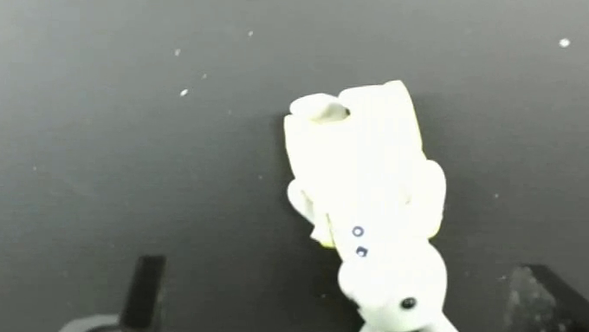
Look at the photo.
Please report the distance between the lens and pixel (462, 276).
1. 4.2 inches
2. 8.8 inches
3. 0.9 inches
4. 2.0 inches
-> 2
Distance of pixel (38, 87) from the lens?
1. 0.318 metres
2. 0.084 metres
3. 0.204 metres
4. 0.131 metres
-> 3
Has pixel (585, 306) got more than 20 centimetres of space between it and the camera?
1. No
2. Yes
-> 1
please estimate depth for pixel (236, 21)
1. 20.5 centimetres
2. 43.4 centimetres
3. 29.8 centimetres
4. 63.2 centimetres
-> 1
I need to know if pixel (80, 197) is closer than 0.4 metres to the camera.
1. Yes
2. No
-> 1
